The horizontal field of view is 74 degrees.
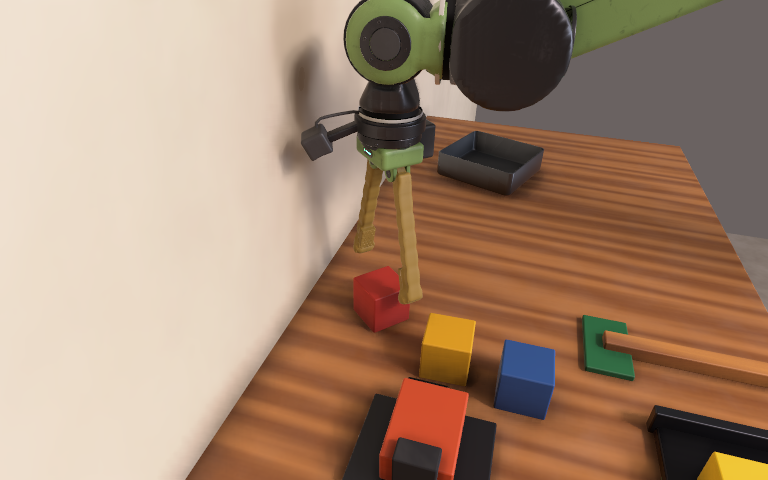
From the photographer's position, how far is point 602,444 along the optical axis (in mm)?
480

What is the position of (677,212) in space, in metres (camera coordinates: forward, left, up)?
(0.867, -0.495, 0.046)

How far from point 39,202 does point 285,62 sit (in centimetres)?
28.3

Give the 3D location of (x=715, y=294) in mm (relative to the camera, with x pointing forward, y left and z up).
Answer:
(678, -438, -72)

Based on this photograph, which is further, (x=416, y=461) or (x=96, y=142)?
(x=416, y=461)

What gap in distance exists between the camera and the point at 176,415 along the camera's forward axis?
40.8cm

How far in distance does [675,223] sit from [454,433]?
61.4 cm

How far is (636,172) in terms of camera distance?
99.9cm

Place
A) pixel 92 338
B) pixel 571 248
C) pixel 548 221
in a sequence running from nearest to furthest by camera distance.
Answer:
1. pixel 92 338
2. pixel 571 248
3. pixel 548 221

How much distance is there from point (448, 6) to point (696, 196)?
2.367 ft

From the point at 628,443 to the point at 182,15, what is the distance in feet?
1.688

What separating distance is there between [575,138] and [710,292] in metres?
0.550

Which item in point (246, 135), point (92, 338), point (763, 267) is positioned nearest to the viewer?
point (92, 338)

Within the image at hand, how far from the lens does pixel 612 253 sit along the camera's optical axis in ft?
2.475

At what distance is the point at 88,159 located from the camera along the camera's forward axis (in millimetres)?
280

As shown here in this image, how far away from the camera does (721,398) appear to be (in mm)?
530

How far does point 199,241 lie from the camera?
39.7cm

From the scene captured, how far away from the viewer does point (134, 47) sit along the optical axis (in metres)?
0.299

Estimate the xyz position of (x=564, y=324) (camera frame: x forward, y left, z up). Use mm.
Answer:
(620, -218, -102)

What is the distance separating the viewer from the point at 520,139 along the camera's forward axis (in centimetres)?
113.0

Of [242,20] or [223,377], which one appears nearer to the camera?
[242,20]

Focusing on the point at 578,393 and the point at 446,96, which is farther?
the point at 446,96

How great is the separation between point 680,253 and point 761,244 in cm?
218.9
